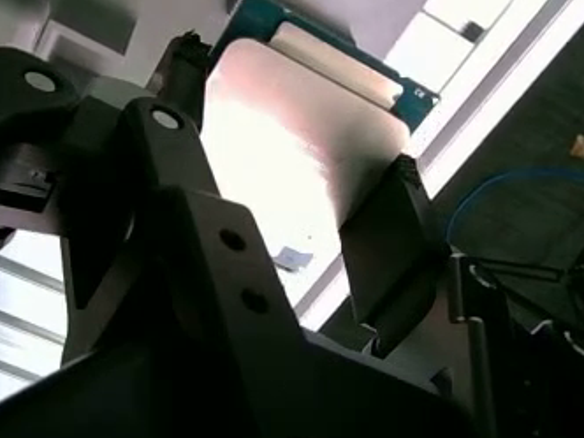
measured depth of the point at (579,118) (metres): 1.285
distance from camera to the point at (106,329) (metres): 0.095
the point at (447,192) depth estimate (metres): 1.355
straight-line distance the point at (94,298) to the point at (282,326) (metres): 0.036
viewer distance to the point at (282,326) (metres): 0.079
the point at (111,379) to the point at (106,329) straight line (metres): 0.024
